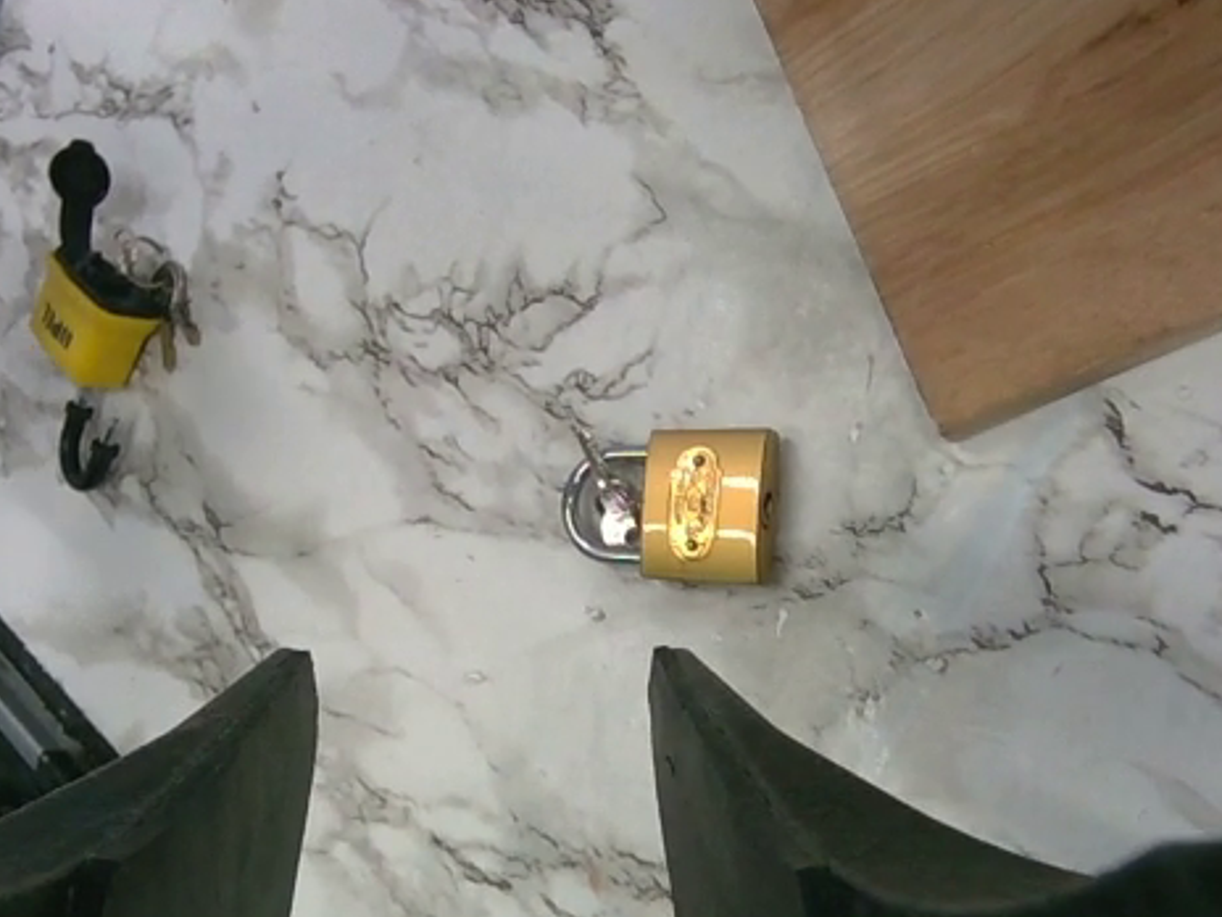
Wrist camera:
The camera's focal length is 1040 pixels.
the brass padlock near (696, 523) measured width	35 mm
